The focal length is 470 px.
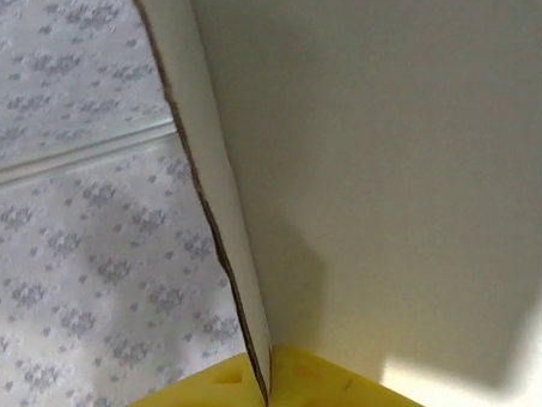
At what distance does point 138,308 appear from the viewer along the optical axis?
2.119 feet

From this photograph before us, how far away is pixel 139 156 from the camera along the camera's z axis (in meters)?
0.69

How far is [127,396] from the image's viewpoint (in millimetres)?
622

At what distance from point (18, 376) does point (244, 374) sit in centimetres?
67.8

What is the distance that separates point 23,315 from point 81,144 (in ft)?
0.84

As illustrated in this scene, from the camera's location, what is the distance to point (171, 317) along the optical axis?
64.2cm

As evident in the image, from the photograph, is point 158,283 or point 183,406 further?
point 158,283

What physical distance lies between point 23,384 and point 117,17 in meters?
0.50

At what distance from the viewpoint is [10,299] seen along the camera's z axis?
25.69 inches

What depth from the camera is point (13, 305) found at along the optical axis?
650 millimetres

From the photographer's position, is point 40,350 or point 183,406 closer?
point 183,406

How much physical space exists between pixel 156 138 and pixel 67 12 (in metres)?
0.28

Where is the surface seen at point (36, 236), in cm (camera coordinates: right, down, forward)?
(-34.1, 4.8, 67.1)

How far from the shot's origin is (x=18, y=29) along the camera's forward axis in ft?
1.39

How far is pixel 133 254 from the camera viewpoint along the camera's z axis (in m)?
0.66

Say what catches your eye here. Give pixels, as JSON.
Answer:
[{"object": "white box panel", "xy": [439, 125]}]

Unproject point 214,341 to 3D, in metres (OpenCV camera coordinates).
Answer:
(-0.076, 0.187, 0.634)

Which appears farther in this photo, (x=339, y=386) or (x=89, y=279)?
(x=89, y=279)
